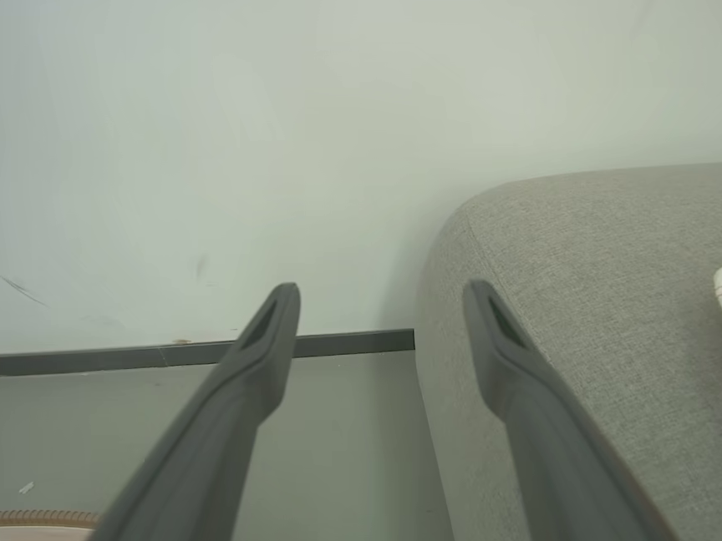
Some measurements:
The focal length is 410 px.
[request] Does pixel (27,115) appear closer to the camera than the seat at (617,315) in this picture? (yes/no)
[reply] No.
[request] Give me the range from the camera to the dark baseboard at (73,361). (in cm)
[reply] Somewhere near 62.6 cm.
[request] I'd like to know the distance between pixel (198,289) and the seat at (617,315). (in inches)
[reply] My estimate is 19.4 in.
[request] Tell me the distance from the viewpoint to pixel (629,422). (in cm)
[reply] The depth is 18.7 cm.
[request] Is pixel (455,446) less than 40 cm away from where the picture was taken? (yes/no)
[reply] Yes.
